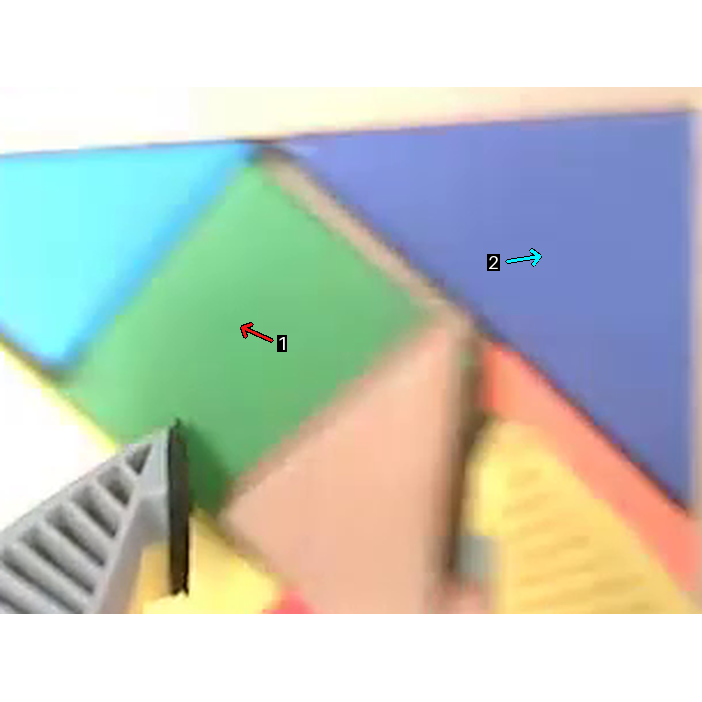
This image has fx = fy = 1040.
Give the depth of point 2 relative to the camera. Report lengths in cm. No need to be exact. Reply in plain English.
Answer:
Maybe 13 centimetres.
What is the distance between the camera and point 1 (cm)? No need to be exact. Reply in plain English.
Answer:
13 centimetres, roughly.
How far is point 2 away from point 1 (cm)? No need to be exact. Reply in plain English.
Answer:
It comes to 4 centimetres.
